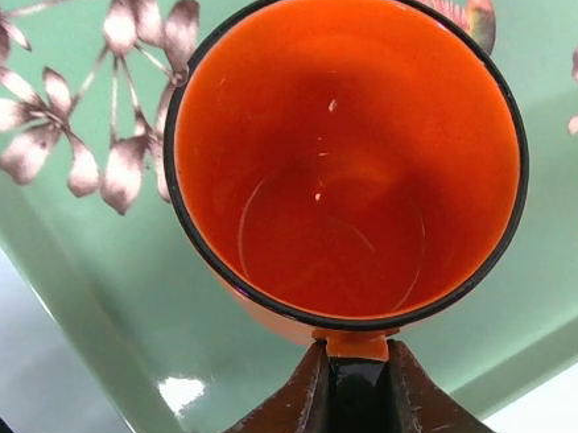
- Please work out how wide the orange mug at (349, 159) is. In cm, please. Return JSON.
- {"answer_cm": 8.5}
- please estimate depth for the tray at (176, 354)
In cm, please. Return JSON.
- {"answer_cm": 21.5}
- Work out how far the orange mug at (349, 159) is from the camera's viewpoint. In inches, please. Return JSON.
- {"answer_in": 7.3}
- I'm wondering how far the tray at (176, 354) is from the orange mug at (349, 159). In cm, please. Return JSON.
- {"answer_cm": 10.8}
